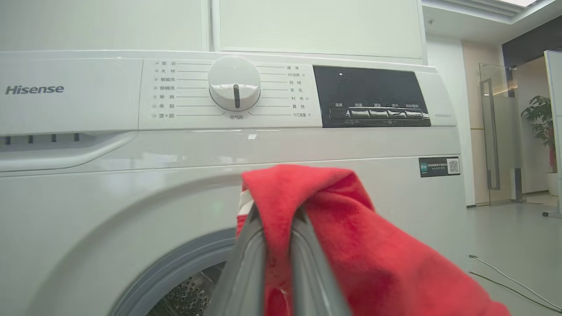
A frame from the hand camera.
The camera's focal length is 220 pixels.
Let me know the depth of the surface at 124,270.
From the viewpoint of this photo, the surface at 124,270 is 19.6 centimetres away.
Depth estimate for the surface at 109,236, please.
The estimated depth of the surface at 109,236 from the camera is 19.4 centimetres.
Report the depth value at the surface at 86,279.
In camera coordinates, the surface at 86,279 has a depth of 18.9 centimetres.
